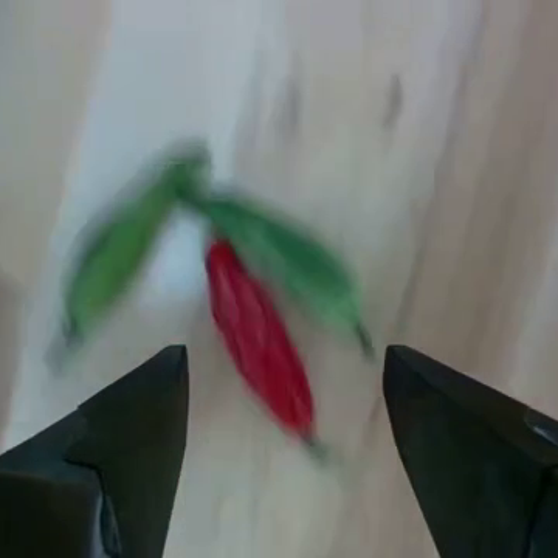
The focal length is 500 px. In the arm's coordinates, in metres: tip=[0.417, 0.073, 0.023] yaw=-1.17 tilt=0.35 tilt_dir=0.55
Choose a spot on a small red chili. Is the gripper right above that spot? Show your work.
Small red chili: pixel (259, 337)
Spot straight below the gripper: (285, 361)
Error right in the image ~ -0.006 m
Error up in the image ~ 0.006 m
Image right, in the arm's axes = (cos(yaw), sin(yaw)) = (cos(-1.17), sin(-1.17)) = (0.390, -0.921)
Image up, in the arm's axes = (-sin(yaw), cos(yaw)) = (0.921, 0.390)
Move = error right * image right + error up * image up = -0.006 * (0.390, -0.921) + 0.006 * (0.921, 0.390) = (0.003, 0.008) m
Target = tip + move = (0.417, 0.073) + (0.003, 0.008) = (0.420, 0.081) m
Distance to move = sqrt(0.003**2 + 0.008**2) = 0.009 m
Lined up (within 0.02 m)? 0.009 < 0.02, so yes
